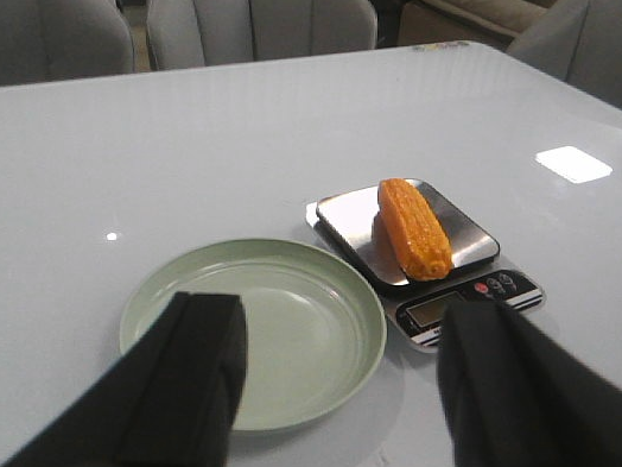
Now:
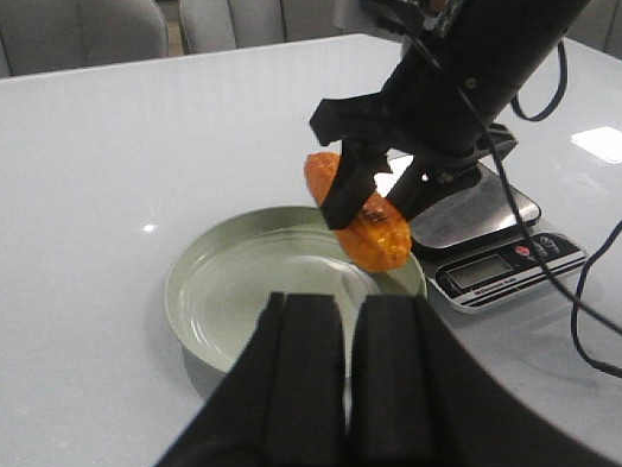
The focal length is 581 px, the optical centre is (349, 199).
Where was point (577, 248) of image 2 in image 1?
[534, 286]
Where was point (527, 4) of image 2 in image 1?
moved
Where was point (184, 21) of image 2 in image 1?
[151, 35]
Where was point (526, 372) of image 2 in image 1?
hidden
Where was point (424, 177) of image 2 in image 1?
moved
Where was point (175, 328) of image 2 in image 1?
hidden
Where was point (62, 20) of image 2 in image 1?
[25, 30]
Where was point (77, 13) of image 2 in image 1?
[42, 23]
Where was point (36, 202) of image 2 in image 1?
out of view
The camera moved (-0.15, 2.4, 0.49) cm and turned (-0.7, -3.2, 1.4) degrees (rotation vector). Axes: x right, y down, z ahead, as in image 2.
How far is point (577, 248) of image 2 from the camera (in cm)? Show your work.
Same point in image 1: (534, 286)
Lens distortion: small
Corrected for the turn = (534, 286) rotated by (0.7, 3.2, -1.4) degrees = (572, 275)
Disparity in y = 275 - 248 = 27 px
Pixels from centre = 275 - 199 = 76 px
Depth = (focal length * move down - pixels from centre * move ahead) / disparity = (581 * 2.4 - 76 * 0.49) / 27 = (1394.4 - 37.24) / 27 = 1357.16 / 27 = 50.3 cm
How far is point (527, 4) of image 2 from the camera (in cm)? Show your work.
Same point in image 1: it moved, so can't triangulate
Estimated depth ~ 29.7 cm
